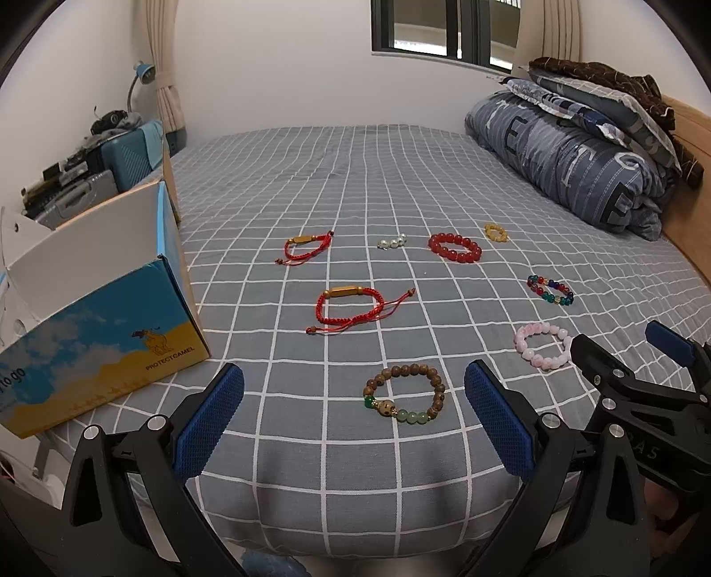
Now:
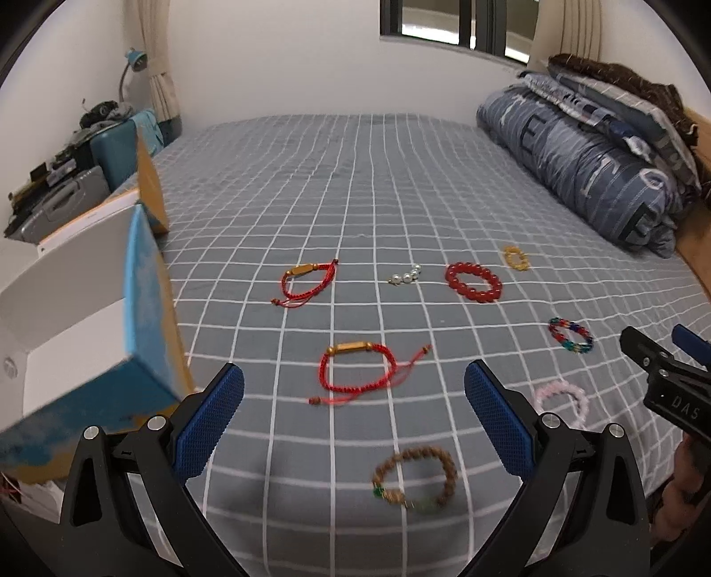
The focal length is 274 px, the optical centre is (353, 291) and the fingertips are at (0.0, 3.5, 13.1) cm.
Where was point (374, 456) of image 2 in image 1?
[365, 374]
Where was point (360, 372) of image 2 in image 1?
[352, 309]
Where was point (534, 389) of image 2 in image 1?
[515, 327]
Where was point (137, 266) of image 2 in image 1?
[166, 218]
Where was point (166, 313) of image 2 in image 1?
[182, 273]
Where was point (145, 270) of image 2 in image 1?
[169, 226]
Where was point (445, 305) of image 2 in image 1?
[428, 263]
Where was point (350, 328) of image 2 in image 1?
[344, 278]
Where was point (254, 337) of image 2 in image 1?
[259, 288]
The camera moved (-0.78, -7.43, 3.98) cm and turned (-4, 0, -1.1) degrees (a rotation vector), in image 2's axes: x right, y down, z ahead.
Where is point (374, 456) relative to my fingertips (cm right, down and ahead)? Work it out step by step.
Match in image 1: (365, 374)
Lens distortion: too large to triangulate
Depth: about 18.2 cm
Right of the camera: about 1.6 cm
Down from the camera: about 12.7 cm
From the fingertips = (right, down, depth) - fingertips = (1.6, 12.7, 18.2) - (0.0, 3.5, 13.1) = (1.6, 9.2, 5.1) cm
Is that point where the fingertips would close? no
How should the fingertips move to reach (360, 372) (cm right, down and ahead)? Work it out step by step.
Match in image 1: (352, 309)
Lens distortion: small
Corrected for the turn = (352, 309) rotated by (4, 0, 1.1) degrees = (352, 290)
Shift in y = 290 - 372 = -82 px
Pixels from centre = 290 - 291 = -1 px
Depth = (focal length * move down - pixels from centre * move ahead) / shift = (274 * (-7.43) - (-1) * 3.98) / (-82) = (-2035.82 - (-3.98)) / (-82) = -2031.84 / (-82) = 24.8 cm
Right of the camera: about 0.6 cm
Down from the camera: about 7.6 cm
From the fingertips = (right, down, depth) - fingertips = (0.6, 7.6, 24.8) - (0.0, 3.5, 13.1) = (0.6, 4.1, 11.7) cm
Is that point where the fingertips would close? no
